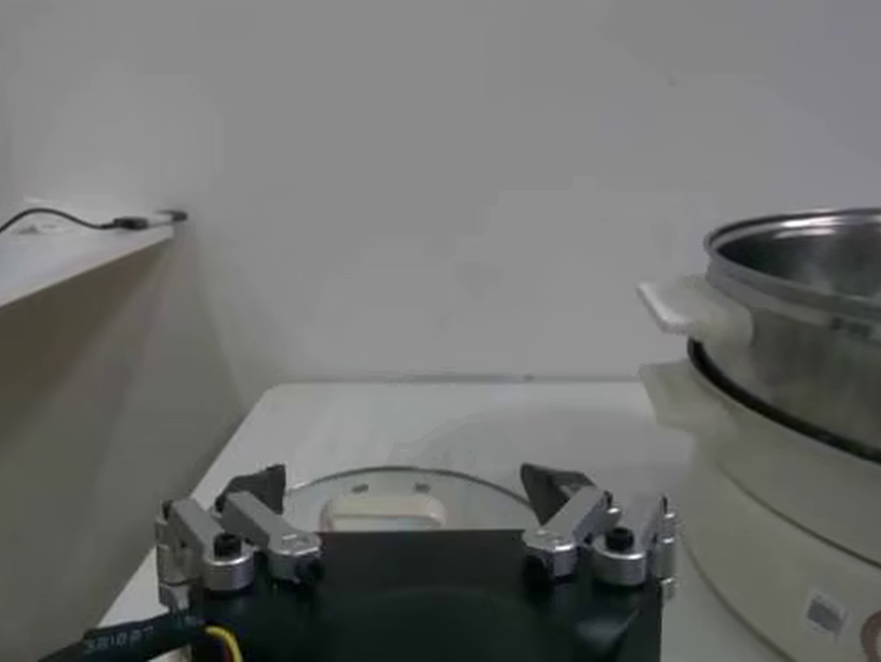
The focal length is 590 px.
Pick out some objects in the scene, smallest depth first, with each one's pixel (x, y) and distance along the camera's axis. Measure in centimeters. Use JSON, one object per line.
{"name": "glass pot lid", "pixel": [293, 497], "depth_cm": 52.2}
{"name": "white electric cooker", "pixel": [608, 432], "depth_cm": 58.7}

